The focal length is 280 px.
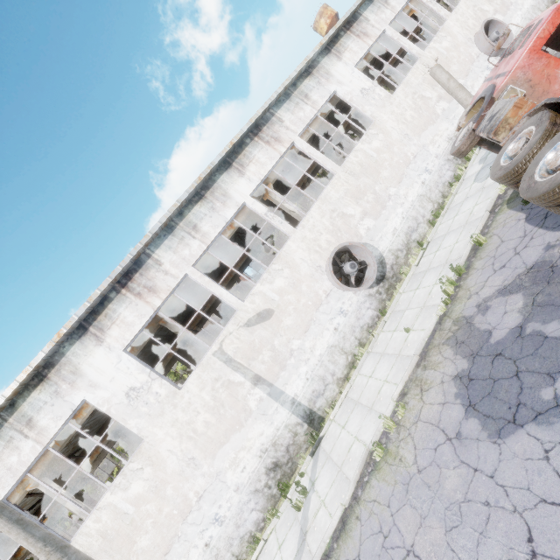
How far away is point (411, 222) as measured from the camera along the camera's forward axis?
45.5 ft

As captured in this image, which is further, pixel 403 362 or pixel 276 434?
pixel 276 434

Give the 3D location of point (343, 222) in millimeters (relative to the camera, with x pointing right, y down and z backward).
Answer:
(2993, -2704, -13211)

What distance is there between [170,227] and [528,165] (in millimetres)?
11276

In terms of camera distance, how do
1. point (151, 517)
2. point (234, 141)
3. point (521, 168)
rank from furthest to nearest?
point (234, 141)
point (151, 517)
point (521, 168)

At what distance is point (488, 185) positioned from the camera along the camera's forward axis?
447 inches

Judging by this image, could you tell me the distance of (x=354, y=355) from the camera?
38.1 ft

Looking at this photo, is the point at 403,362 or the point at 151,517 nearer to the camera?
the point at 403,362

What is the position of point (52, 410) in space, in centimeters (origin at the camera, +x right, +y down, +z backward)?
(-793, 457, -978)

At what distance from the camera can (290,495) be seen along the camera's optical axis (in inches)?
388

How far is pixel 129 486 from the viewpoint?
973 cm

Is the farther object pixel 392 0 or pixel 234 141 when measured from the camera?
pixel 392 0

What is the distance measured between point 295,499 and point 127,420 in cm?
653

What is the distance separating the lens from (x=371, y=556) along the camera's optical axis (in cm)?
581

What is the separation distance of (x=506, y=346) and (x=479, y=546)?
3.70 meters

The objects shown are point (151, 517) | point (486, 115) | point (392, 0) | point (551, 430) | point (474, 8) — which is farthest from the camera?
point (474, 8)

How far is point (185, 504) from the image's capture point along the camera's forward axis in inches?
390

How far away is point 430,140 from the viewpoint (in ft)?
49.6

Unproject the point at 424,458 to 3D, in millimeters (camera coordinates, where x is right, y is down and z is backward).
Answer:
(3170, 3917, -6129)

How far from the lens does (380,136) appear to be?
47.9 ft

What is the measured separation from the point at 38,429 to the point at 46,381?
1569 millimetres

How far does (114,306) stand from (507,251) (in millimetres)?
13278

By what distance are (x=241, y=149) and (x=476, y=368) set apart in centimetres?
1225
